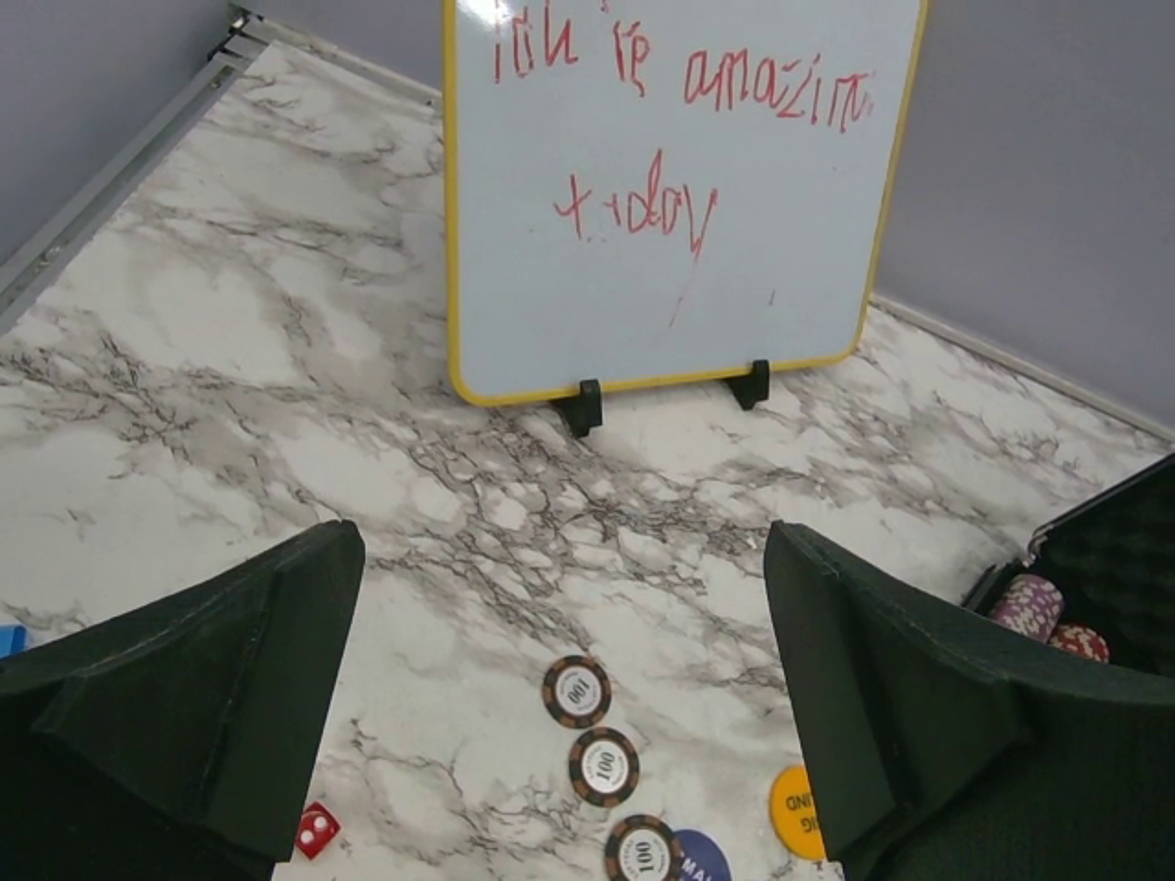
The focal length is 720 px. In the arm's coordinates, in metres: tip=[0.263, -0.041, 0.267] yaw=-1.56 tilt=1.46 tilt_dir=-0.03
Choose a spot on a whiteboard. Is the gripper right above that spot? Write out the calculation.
Whiteboard: pixel (671, 166)
Spot straight below the gripper: (393, 760)
Error right in the picture ~ 0.104 m
Error up in the picture ~ 0.330 m
Picture right, in the arm's axes = (cos(yaw), sin(yaw)) = (cos(-1.56), sin(-1.56)) = (0.011, -1.000)
Picture up, in the arm's axes = (-sin(yaw), cos(yaw)) = (1.000, 0.011)
Move = error right * picture right + error up * picture up = 0.104 * (0.011, -1.000) + 0.330 * (1.000, 0.011) = (0.331, -0.100) m
Target = tip + move = (0.263, -0.041) + (0.331, -0.100) = (0.594, -0.141) m
Length of the move = sqrt(0.331**2 + (-0.100)**2) = 0.346 m
Lined up (within 0.02 m)? 0.346 >= 0.02, so no
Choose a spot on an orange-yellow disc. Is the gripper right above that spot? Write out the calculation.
Orange-yellow disc: pixel (794, 808)
Spot straight below the gripper: (393, 760)
Error right in the picture ~ 0.227 m
Error up in the picture ~ -0.013 m
Picture right, in the arm's axes = (cos(yaw), sin(yaw)) = (cos(-1.56), sin(-1.56)) = (0.011, -1.000)
Picture up, in the arm's axes = (-sin(yaw), cos(yaw)) = (1.000, 0.011)
Move = error right * picture right + error up * picture up = 0.227 * (0.011, -1.000) + (-0.013) * (1.000, 0.011) = (-0.011, -0.227) m
Target = tip + move = (0.263, -0.041) + (-0.011, -0.227) = (0.252, -0.268) m
Length of the move = sqrt((-0.011)**2 + (-0.227)**2) = 0.227 m
Lined up (within 0.02 m)? 0.227 >= 0.02, so no
